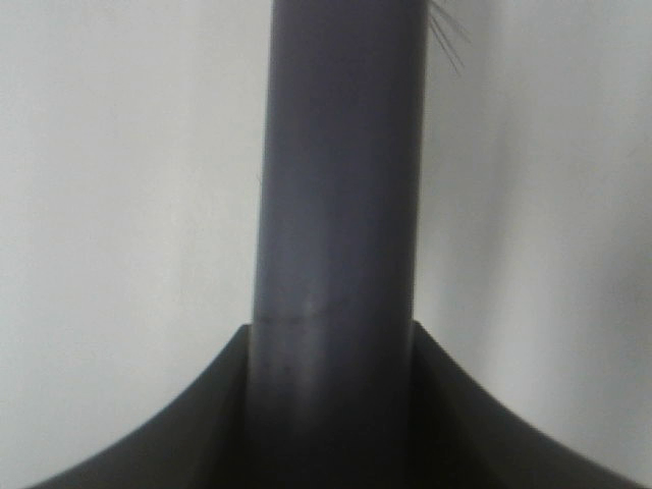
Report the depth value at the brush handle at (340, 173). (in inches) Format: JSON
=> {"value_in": 3.8}
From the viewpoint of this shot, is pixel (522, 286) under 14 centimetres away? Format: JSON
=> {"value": false}
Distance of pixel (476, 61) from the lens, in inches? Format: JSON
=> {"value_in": 11.5}
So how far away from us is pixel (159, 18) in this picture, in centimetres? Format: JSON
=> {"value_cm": 29.6}
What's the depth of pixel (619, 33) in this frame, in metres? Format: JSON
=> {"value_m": 0.289}
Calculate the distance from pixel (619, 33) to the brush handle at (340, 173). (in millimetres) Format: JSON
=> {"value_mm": 270}
